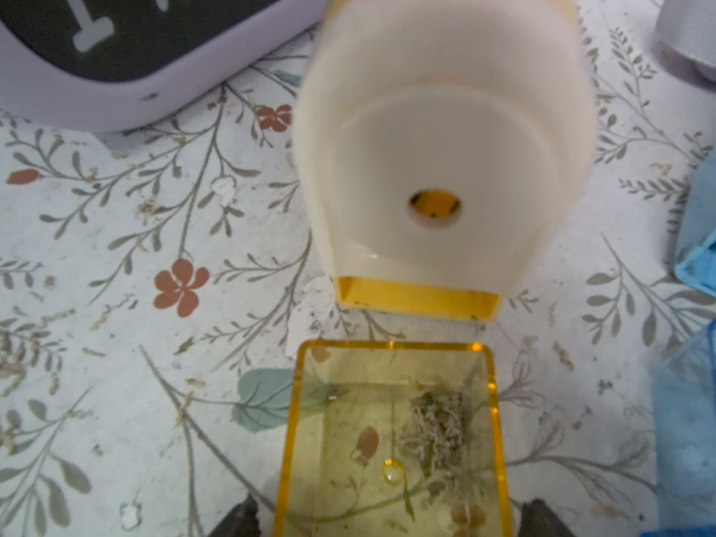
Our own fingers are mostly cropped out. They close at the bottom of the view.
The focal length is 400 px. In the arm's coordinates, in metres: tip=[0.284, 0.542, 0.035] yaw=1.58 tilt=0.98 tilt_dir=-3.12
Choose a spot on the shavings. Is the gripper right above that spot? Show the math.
Shavings: at (433, 431)
Spot straight below the gripper: (393, 532)
Error right in the image ≈ 0.011 m
Error up in the image ≈ 0.023 m
Image right, in the arm's axes = (cos(yaw), sin(yaw)) = (cos(1.58), sin(1.58)) = (-0.009, 1.000)
Image up, in the arm's axes = (-sin(yaw), cos(yaw)) = (-1.000, -0.009)
Move = error right × image right + error up × image up = 0.011 × (-0.009, 1.000) + 0.023 × (-1.000, -0.009) = (-0.023, 0.011) m
Goal = tip + move = (0.284, 0.542) + (-0.023, 0.011) = (0.261, 0.553) m
Length of the move = √((-0.023)² + 0.011²) = 0.025 m
Lined up (within 0.02 m)? 0.025 ≥ 0.02, so no
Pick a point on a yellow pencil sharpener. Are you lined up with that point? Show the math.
Yellow pencil sharpener: at (442, 142)
Spot straight below the gripper: (393, 532)
Error right in the image ≈ 0.007 m
Error up in the image ≈ 0.041 m
Image right, in the arm's axes = (cos(yaw), sin(yaw)) = (cos(1.58), sin(1.58)) = (-0.009, 1.000)
Image up, in the arm's axes = (-sin(yaw), cos(yaw)) = (-1.000, -0.009)
Move = error right × image right + error up × image up = 0.007 × (-0.009, 1.000) + 0.041 × (-1.000, -0.009) = (-0.041, 0.007) m
Goal = tip + move = (0.284, 0.542) + (-0.041, 0.007) = (0.243, 0.549) m
Length of the move = √((-0.041)² + 0.007²) = 0.042 m
Lined up (within 0.02 m)? 0.042 ≥ 0.02, so no
